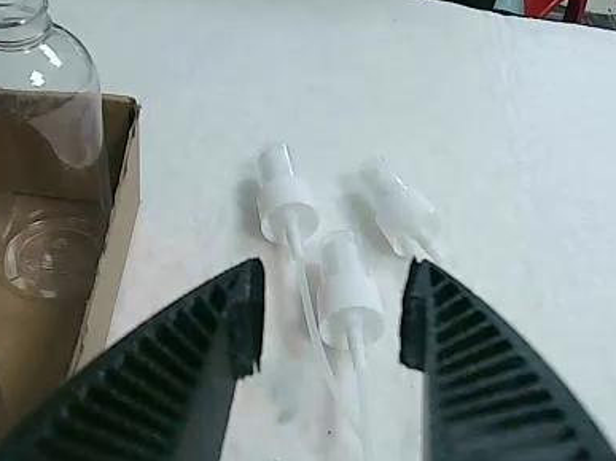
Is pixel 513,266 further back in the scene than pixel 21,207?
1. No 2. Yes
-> 2
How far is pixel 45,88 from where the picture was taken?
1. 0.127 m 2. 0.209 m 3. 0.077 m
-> 2
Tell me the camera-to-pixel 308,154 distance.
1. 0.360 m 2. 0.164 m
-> 1
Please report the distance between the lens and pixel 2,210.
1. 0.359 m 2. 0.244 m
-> 2
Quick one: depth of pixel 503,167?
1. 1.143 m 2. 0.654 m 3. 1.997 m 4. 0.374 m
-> 4
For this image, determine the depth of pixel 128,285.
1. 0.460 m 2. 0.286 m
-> 2
